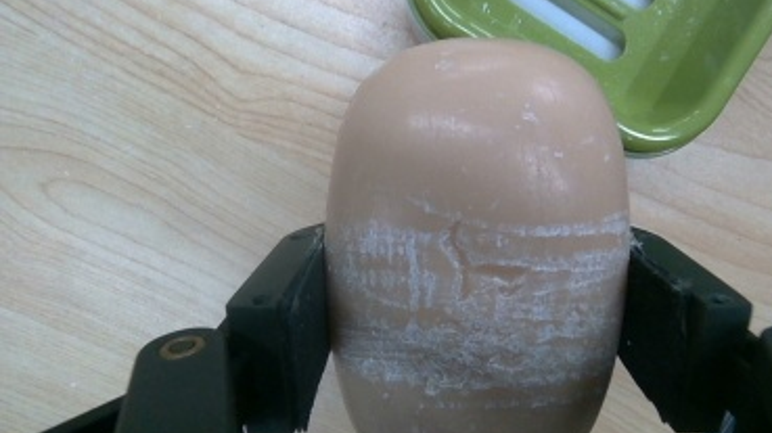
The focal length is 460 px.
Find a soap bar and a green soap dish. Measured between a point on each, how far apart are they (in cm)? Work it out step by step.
Soap bar: pixel (478, 199), depth ≈ 6.9 cm
Green soap dish: pixel (666, 47), depth ≈ 14.0 cm
Difference across the image ≈ 8.4 cm
Depth difference = 14.0 − 6.9 = 7.1 cm
Distance = √(difference across the image² + depth difference²) = √(8.4² + 7.1²) = 11.0 cm
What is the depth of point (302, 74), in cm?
14.7
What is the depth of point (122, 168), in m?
0.151
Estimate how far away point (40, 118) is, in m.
0.147
